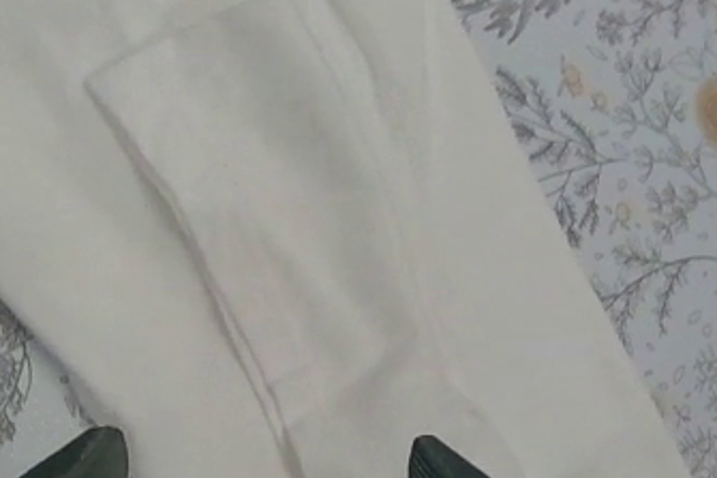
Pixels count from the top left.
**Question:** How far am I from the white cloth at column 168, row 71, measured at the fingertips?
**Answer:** 19.6 cm

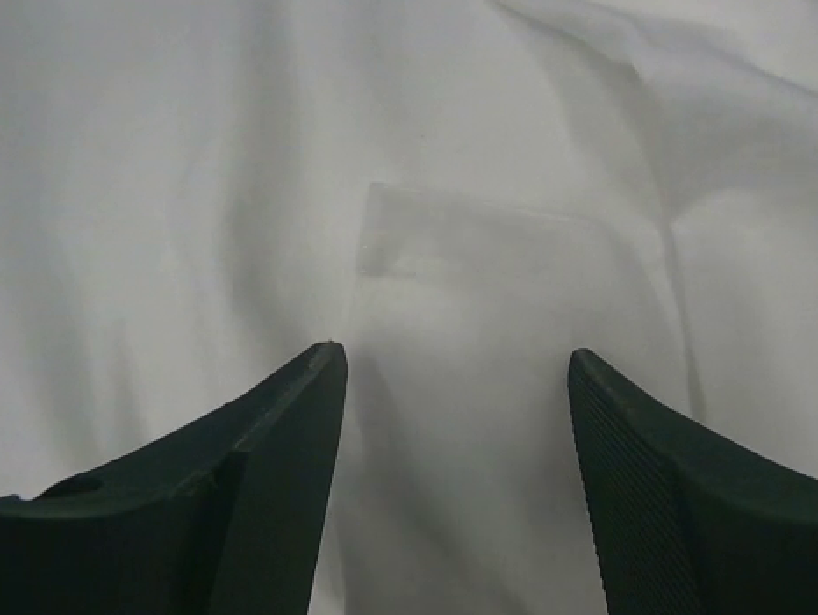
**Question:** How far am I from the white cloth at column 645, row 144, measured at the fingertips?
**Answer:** 7.3 cm

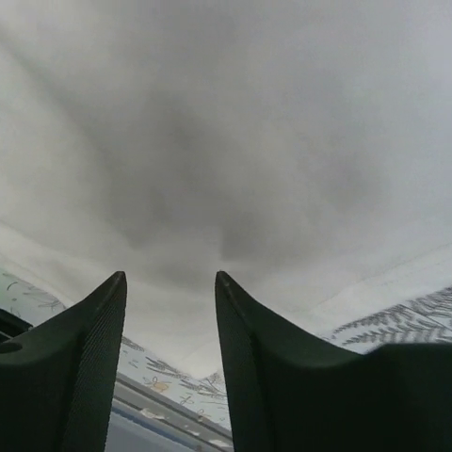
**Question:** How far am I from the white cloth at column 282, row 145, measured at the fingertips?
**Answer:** 6.6 cm

